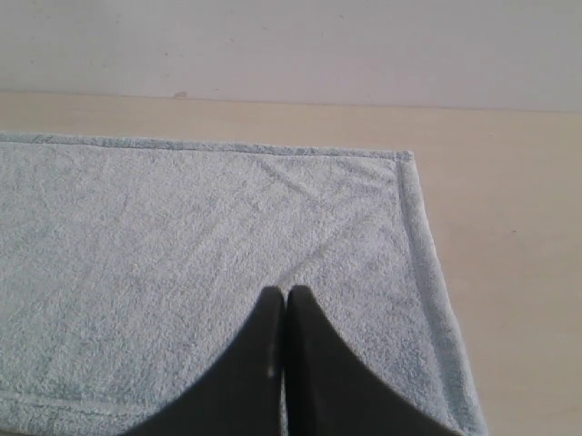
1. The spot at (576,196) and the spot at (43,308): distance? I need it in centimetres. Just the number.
50.9
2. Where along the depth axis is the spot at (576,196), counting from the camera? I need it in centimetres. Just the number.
47.1
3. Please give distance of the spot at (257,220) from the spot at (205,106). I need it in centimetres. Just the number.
28.7
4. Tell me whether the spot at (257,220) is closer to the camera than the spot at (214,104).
Yes
